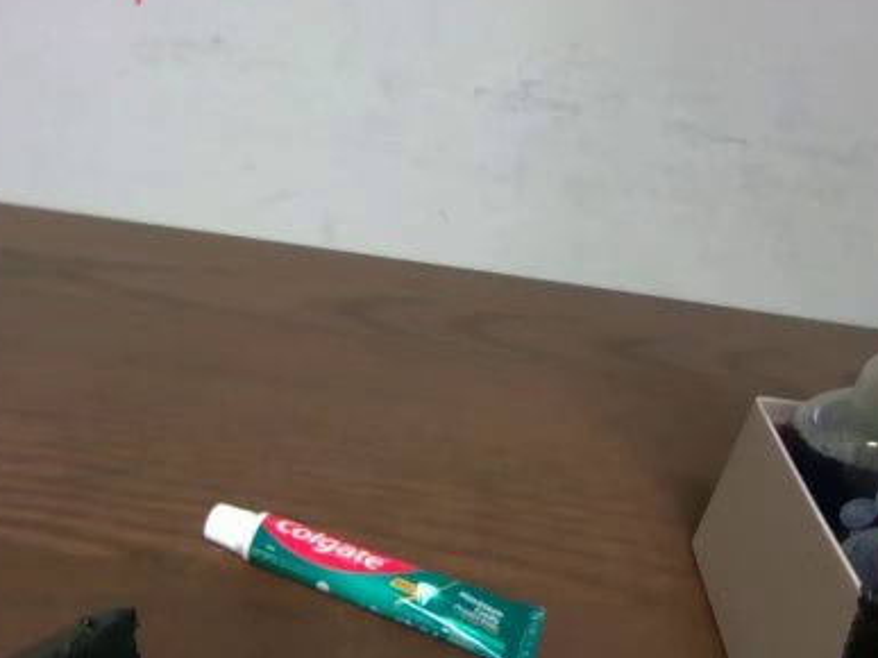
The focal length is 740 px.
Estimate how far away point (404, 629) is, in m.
0.299
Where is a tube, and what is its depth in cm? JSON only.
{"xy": [486, 625], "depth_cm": 29.6}
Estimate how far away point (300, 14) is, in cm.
50.2
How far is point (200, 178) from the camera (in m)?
0.562
